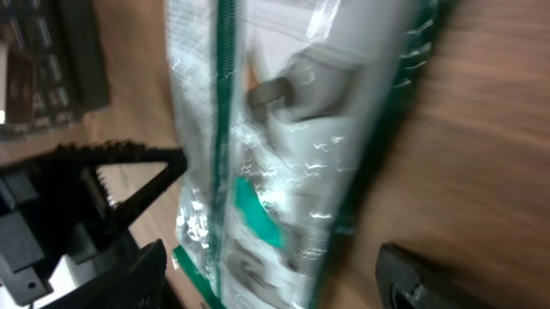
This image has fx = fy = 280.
<question>How far does the camera sit from the spot at pixel (401, 222)? (Unit: inches) Format: JSON</question>
<answer>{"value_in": 3.4}</answer>
<question>Would the spot at pixel (524, 208) be farther from the viewpoint than the spot at pixel (171, 188)? Format: JSON</question>
<answer>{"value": false}</answer>
<question>What's the distance from my viewpoint to the spot at pixel (390, 228)? (Unit: inches) Format: JSON</question>
<answer>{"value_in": 3.5}</answer>
<question>How far would I have to move to get from the spot at pixel (390, 228) to the spot at pixel (524, 208) in a straight line? (Unit: inches) Format: JSON</question>
<answer>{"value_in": 1.4}</answer>
